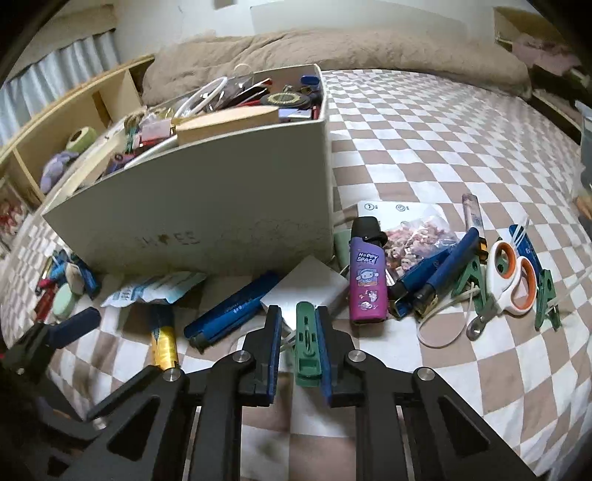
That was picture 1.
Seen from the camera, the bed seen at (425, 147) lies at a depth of 260 mm.
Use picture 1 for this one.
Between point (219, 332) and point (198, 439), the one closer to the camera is point (198, 439).
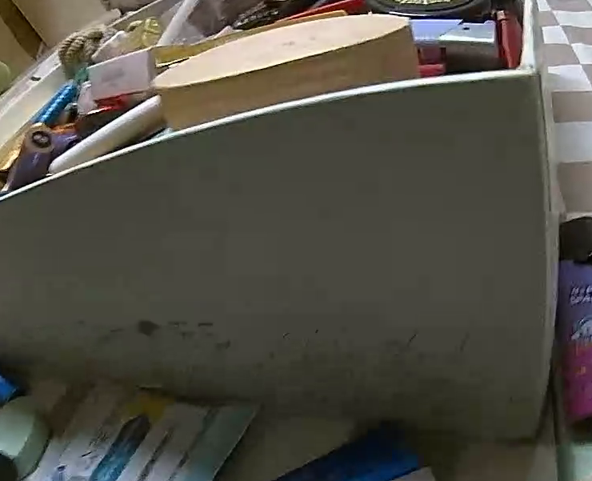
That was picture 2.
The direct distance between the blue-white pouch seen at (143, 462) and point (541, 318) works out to 136 mm.
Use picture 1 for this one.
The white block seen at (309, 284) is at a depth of 138 mm.
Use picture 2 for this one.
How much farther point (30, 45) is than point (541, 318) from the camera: 1032 mm.
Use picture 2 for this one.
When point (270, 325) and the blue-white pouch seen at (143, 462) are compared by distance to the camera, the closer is point (270, 325).
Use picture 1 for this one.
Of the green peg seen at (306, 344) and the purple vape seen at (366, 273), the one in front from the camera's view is the green peg.
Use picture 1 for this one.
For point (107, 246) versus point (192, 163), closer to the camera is point (192, 163).
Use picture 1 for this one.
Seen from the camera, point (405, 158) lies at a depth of 246 mm.
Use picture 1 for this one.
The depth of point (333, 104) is 395 mm.
